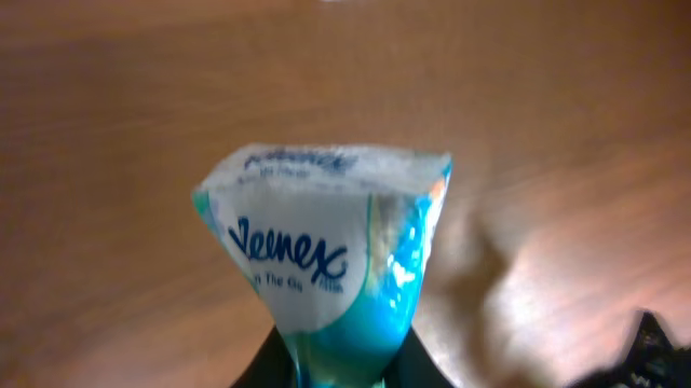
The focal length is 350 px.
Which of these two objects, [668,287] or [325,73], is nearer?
[325,73]

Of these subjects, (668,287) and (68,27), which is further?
(668,287)

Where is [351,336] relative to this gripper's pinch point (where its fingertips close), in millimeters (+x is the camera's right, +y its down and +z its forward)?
(2, -8, -31)

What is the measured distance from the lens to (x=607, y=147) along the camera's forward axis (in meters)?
0.507

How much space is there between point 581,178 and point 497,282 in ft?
0.652

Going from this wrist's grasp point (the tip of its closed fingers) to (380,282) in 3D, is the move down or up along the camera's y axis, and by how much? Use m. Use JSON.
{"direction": "up", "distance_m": 0.018}

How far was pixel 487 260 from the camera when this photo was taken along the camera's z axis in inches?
17.70

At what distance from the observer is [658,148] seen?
541 mm

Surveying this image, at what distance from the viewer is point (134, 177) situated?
12.77 inches

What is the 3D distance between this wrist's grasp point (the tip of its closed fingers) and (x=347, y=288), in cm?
3.8

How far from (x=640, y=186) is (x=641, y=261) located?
0.381 ft

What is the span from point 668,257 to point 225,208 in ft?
2.428

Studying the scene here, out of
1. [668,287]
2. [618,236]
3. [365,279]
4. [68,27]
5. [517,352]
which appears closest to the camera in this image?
[365,279]

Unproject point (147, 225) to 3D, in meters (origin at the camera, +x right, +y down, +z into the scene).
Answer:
(-0.188, 0.029, 0.329)

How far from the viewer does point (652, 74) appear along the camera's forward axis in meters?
0.533

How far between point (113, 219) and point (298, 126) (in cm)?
19.5

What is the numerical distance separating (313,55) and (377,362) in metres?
0.356

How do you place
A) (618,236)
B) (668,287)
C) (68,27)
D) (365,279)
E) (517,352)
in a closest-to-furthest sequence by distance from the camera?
(365,279)
(68,27)
(517,352)
(618,236)
(668,287)

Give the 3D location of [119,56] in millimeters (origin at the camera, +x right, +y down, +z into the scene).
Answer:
(-208, -127, 317)

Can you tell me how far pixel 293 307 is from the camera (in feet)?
0.212

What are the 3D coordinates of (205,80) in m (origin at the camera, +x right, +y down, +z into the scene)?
(-0.137, -0.112, 0.340)

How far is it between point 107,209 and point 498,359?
0.489 metres

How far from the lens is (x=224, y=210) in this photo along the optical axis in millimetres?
65

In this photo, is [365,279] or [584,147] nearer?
[365,279]

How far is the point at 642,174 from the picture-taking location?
0.533 meters

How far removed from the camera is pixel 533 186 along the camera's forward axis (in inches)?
18.41

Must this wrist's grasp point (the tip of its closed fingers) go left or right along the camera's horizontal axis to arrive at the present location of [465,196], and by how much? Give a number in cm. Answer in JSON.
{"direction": "right", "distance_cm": 14.9}
